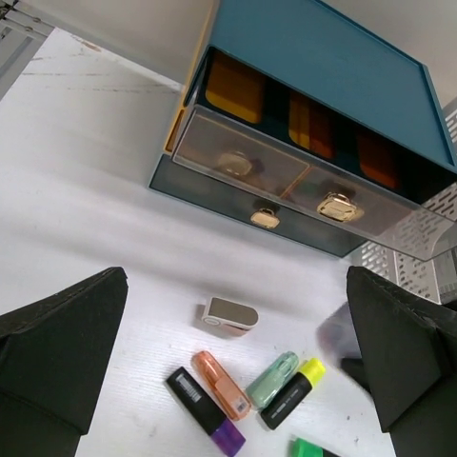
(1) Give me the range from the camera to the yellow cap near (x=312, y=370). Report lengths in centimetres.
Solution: Approximately 46.9 centimetres
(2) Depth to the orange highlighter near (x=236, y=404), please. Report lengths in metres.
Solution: Approximately 0.407 metres
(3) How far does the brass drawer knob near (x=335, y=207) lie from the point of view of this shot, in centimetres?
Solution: Approximately 49.3 centimetres
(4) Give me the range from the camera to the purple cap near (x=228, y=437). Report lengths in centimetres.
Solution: Approximately 38.5 centimetres
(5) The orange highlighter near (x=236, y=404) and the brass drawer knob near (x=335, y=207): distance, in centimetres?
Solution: Approximately 27.1 centimetres
